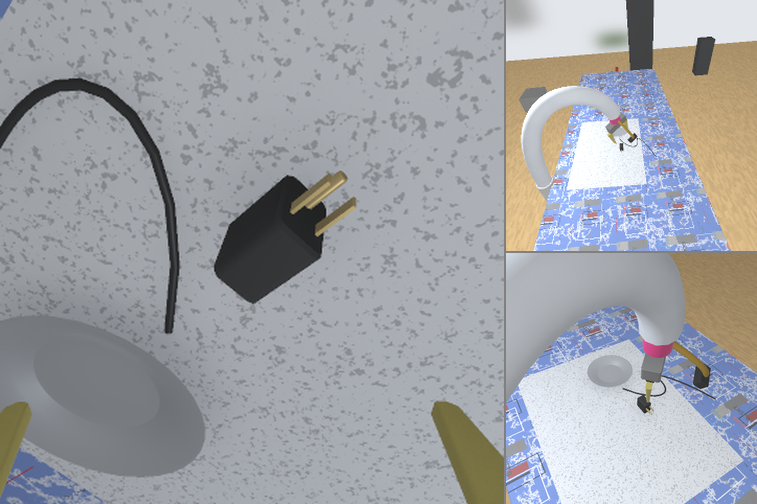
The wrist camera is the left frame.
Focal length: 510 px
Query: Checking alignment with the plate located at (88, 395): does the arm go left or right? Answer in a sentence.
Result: Measured against the claw, the plate located at (88, 395) lies left.
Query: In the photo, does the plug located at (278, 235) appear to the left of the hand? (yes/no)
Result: No.
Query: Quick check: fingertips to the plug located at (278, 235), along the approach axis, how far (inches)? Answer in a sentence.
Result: Along where the gripper points, the separation between its tips and the plug located at (278, 235) is 2.9 in.
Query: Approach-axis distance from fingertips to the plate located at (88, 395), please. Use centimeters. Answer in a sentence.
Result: The forward distance from the fingertips along the approach axis to the plate located at (88, 395) is 13.7 cm.
